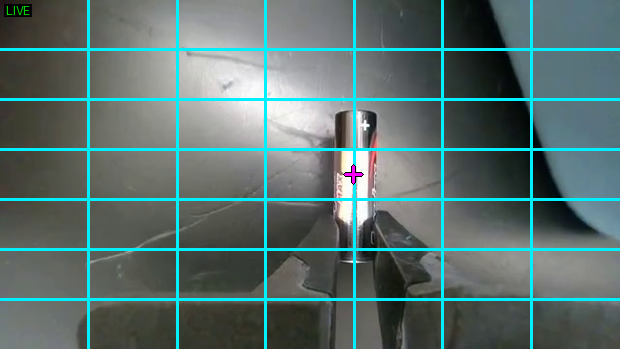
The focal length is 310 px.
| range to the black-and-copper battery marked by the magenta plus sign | 11cm |
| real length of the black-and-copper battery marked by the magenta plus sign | 5cm |
